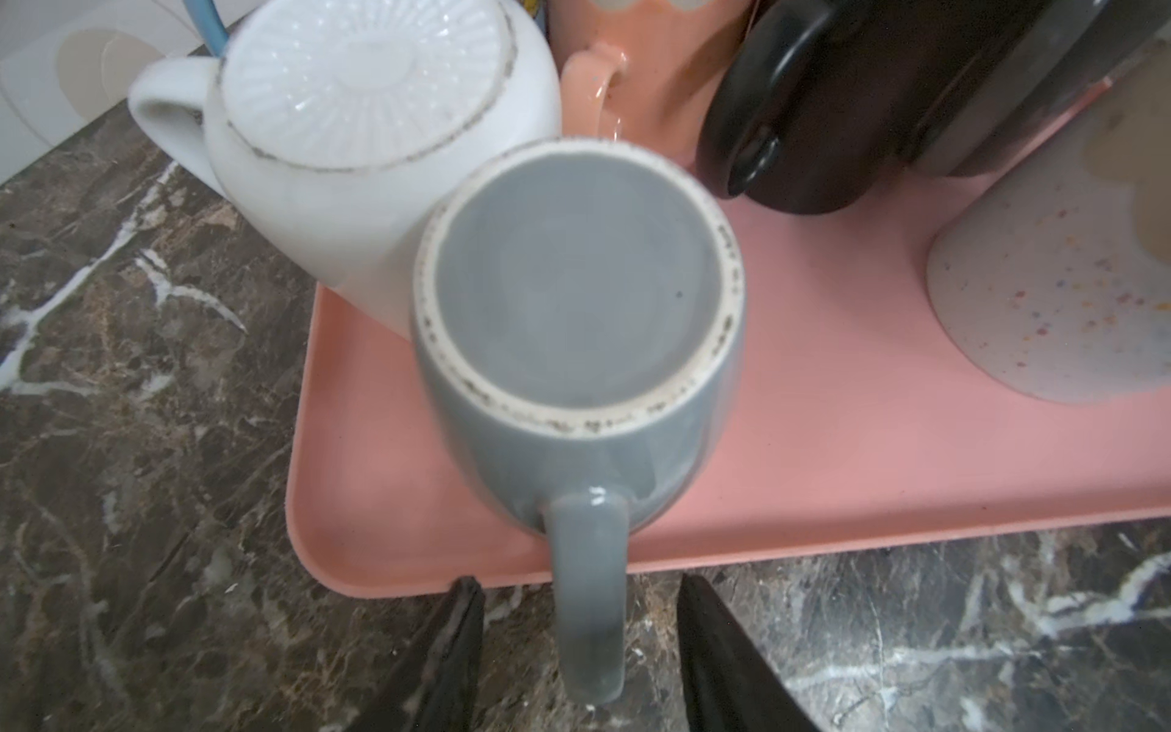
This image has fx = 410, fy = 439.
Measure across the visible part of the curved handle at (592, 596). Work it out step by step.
True span ≈ 1.3 cm
Edge pixels: (554, 600), (625, 593)
Apparent span = √((625 - 554)² + (600 - 593)²) = 71 px
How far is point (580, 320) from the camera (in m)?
0.064
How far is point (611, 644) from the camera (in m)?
0.080
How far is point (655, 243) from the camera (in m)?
0.067
